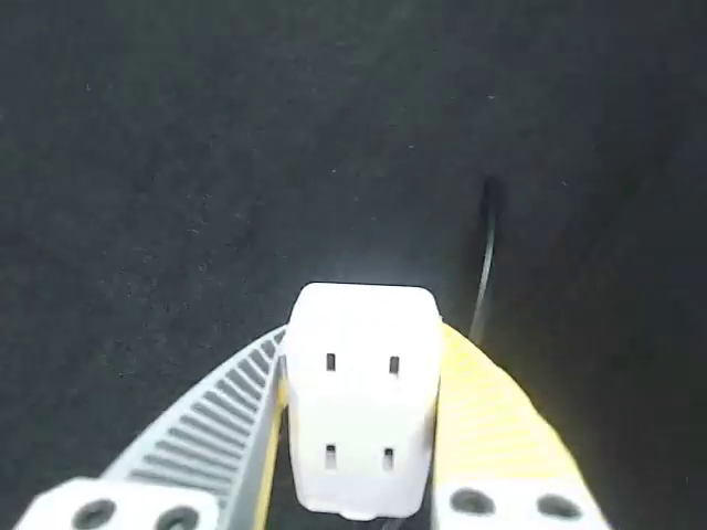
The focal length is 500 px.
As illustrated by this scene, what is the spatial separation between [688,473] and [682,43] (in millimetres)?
177

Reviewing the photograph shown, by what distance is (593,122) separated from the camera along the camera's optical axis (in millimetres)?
197

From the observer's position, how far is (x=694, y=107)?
20.1cm

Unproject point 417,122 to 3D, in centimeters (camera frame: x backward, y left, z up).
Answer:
(-19.1, -2.5, 5.4)

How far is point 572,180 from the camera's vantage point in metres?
0.197

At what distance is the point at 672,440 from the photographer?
208mm

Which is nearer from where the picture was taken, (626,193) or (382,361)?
(382,361)

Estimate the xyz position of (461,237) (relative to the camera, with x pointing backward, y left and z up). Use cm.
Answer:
(-19.5, -4.3, 1.0)

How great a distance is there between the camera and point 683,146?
7.91 inches

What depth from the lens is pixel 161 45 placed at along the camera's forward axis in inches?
7.13

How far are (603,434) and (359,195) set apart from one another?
0.139 m

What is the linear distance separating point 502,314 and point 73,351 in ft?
0.539

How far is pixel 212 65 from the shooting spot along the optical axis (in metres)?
0.183

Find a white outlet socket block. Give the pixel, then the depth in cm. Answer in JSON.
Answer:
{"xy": [359, 424], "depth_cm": 11.0}

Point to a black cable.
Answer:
(486, 248)

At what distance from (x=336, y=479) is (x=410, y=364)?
0.035 metres

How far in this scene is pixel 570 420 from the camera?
203 mm

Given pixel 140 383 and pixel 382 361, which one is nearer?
pixel 382 361
